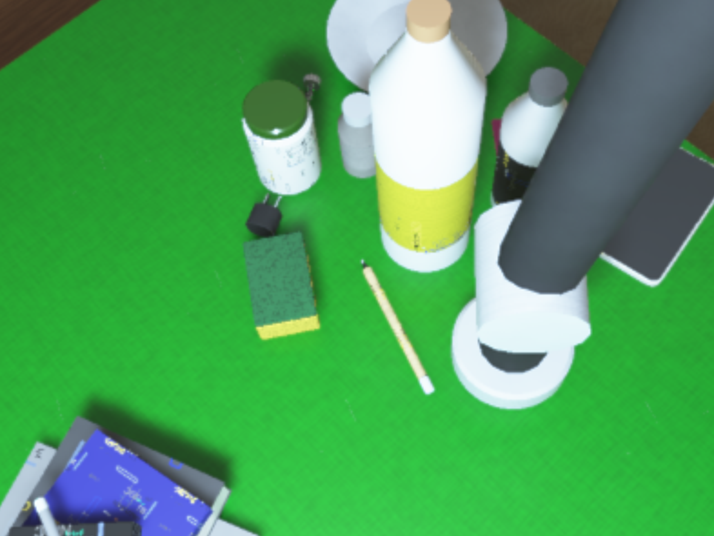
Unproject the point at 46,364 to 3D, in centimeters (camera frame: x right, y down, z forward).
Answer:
(-29.5, 9.2, 82.3)

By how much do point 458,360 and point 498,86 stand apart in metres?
0.330

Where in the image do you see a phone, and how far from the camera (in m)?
(665,217), 0.840 m

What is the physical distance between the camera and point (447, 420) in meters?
0.773

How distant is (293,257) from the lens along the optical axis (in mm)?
815

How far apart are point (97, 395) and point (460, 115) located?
430 mm

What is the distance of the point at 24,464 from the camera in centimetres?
78.2

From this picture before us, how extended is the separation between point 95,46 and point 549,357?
61.6cm

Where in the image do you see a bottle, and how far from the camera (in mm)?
[357, 135], 829 mm

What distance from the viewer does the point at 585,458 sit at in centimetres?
75.0

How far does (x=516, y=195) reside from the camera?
804 mm

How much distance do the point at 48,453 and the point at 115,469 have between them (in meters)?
0.096

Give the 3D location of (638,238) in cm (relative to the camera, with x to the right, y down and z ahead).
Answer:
(27.4, -2.8, 83.1)

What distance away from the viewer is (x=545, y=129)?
723 millimetres

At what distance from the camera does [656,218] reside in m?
0.839

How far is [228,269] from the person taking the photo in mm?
855

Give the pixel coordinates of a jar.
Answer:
[282, 137]
